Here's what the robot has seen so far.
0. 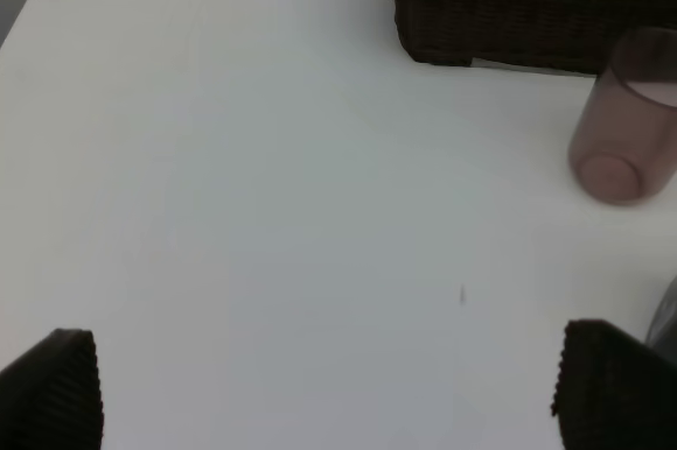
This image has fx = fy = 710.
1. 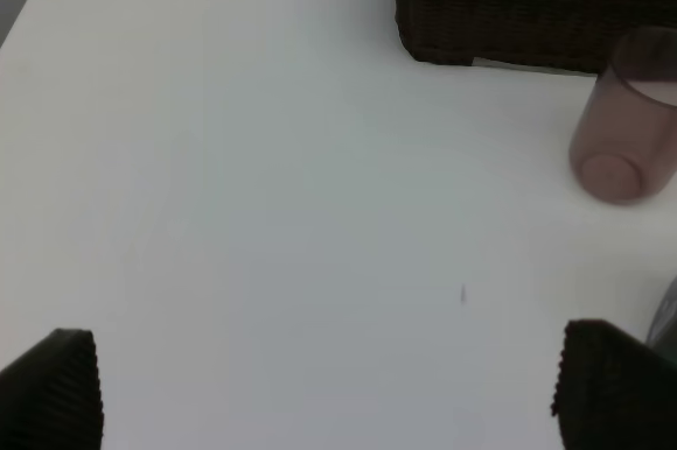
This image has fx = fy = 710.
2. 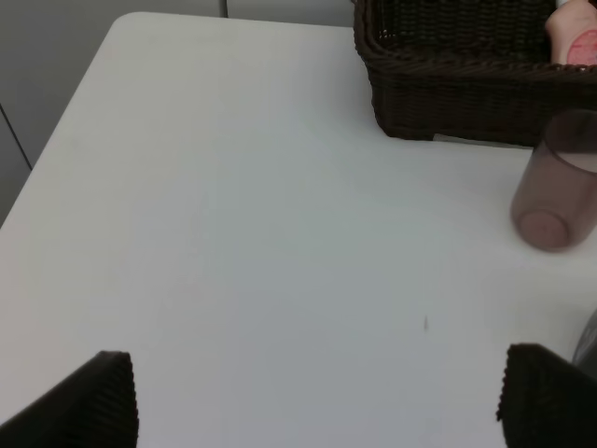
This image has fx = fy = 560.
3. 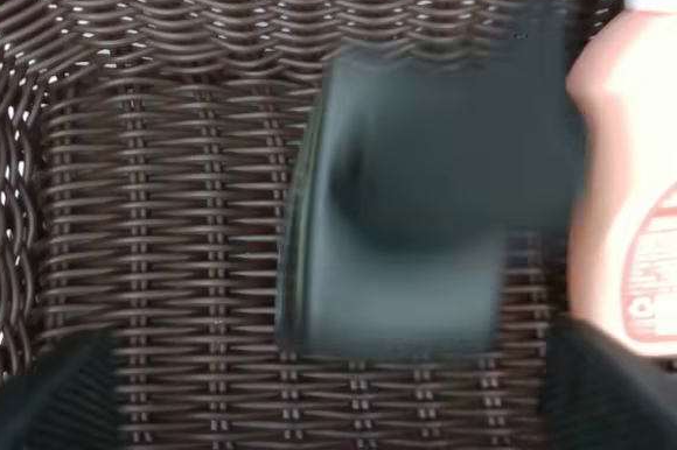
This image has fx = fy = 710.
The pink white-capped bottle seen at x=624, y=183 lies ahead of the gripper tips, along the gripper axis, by 52 mm.
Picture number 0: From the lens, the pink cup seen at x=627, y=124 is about 405 mm away.
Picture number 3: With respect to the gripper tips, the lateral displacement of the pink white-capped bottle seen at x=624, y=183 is 72 mm right.
